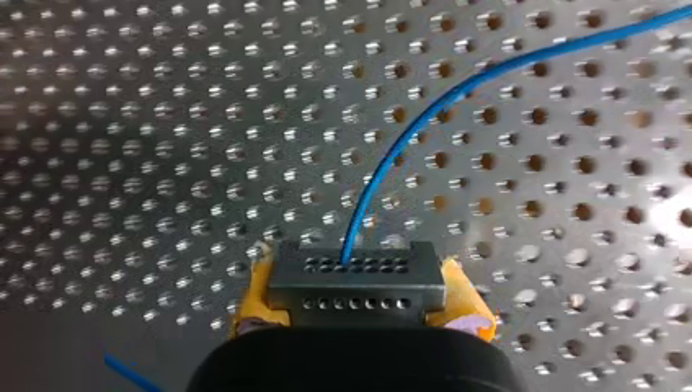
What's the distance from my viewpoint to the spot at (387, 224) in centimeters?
23.1
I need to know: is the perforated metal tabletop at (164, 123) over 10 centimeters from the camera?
yes
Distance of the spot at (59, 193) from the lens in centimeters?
27.4
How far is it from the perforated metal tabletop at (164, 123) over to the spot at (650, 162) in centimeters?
22.7
